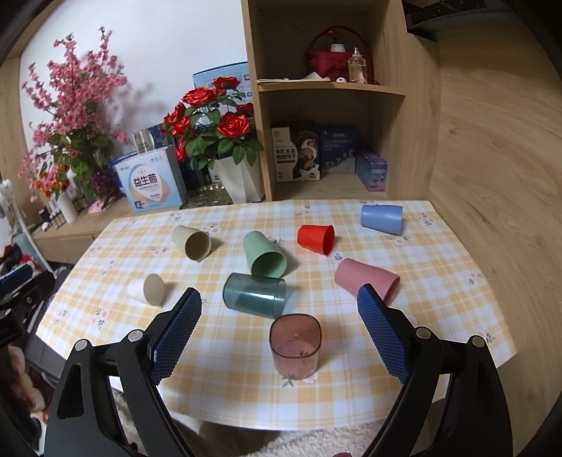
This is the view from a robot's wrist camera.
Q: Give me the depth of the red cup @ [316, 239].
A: It's 17.3 inches away.
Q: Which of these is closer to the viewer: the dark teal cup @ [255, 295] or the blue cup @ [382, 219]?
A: Should be the dark teal cup.
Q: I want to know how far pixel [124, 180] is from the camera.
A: Roughly 28.2 inches from the viewpoint.
